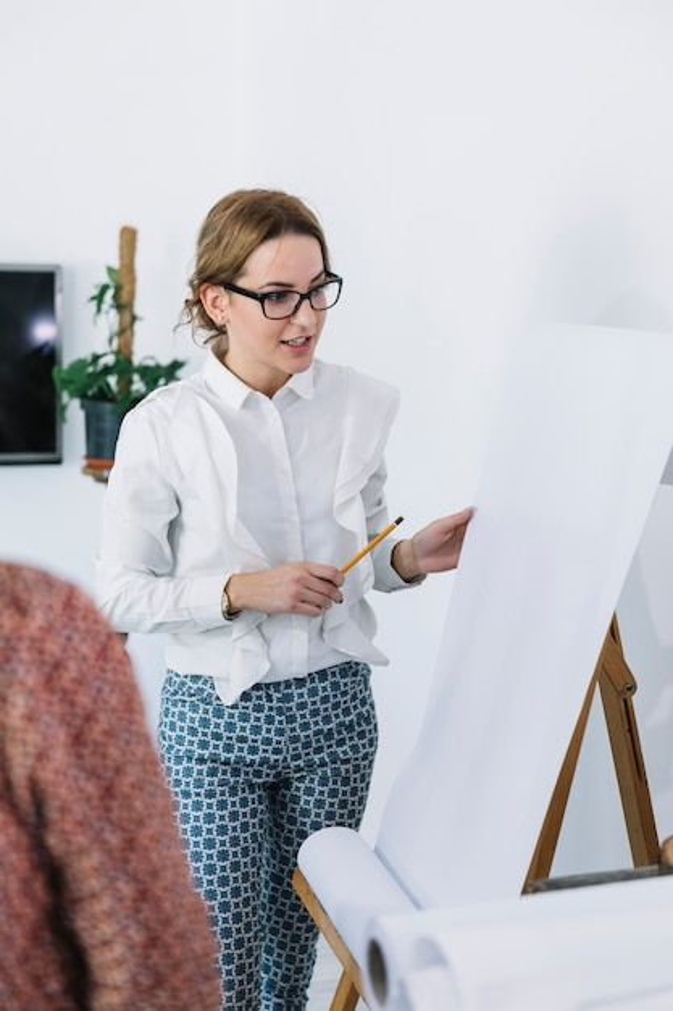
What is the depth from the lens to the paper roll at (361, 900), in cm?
143.1
